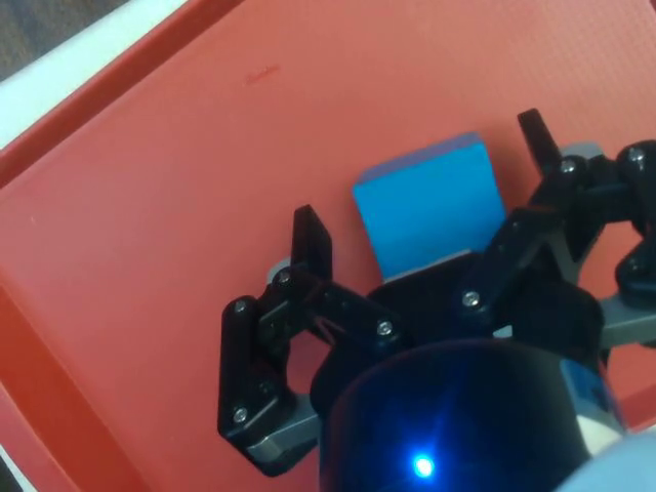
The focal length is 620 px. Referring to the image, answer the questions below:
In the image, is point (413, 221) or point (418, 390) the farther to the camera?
point (413, 221)

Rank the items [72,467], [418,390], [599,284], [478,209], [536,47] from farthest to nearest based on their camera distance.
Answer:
[72,467] > [599,284] > [536,47] > [478,209] > [418,390]

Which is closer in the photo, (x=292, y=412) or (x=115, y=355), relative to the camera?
(x=292, y=412)

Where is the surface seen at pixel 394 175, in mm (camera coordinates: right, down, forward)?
(24, -30, 233)

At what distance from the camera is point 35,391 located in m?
0.312

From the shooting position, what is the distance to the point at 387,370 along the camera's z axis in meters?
0.127

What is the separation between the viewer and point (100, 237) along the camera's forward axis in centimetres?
30.4

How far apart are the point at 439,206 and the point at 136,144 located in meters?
0.145

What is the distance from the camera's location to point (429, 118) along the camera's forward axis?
26.7 centimetres

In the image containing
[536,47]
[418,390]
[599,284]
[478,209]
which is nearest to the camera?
[418,390]

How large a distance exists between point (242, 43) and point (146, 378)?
172mm

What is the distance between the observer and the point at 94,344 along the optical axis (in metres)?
0.320

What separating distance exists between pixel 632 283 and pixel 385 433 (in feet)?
0.241

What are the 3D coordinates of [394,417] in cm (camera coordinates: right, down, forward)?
(1.2, 3.0, 11.8)

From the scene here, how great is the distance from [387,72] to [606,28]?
87 millimetres

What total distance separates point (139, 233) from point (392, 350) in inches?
7.47

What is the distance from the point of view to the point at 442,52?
0.259m

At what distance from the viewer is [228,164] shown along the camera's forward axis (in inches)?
11.22

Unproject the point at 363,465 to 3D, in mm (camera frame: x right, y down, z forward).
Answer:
(6, 39, 115)

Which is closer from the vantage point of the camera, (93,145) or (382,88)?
(382,88)

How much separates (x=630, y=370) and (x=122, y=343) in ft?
0.800

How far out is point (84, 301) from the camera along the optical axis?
1.033 ft

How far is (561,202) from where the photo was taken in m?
0.173
